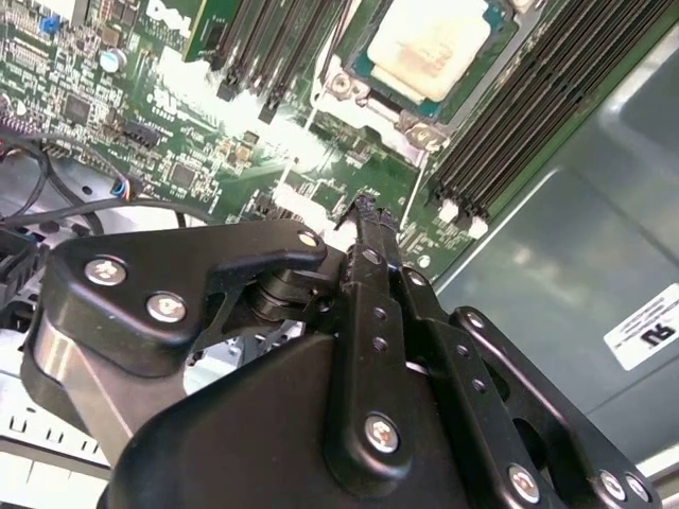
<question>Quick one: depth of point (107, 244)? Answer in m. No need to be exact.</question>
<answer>Approximately 0.07 metres.</answer>
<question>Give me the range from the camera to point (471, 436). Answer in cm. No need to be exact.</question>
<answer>The depth is 7 centimetres.</answer>
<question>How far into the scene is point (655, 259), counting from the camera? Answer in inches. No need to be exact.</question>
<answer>I'd say 6 inches.</answer>
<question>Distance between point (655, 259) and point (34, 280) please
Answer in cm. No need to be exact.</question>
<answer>Around 29 centimetres.</answer>
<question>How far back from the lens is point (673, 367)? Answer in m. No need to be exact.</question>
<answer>Roughly 0.13 metres.</answer>
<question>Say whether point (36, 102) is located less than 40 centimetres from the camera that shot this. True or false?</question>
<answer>True</answer>
